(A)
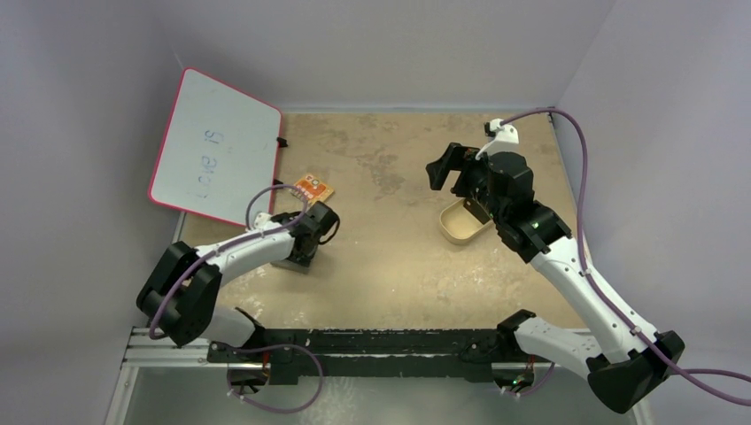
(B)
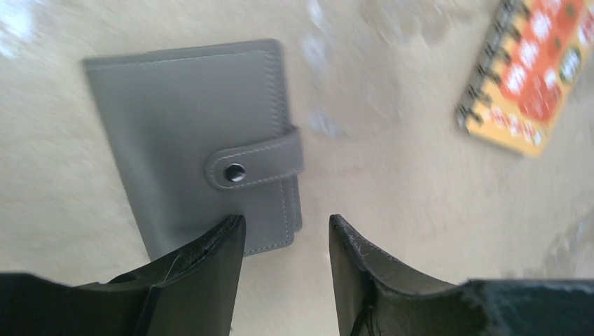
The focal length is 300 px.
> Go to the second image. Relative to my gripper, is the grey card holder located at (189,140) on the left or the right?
left
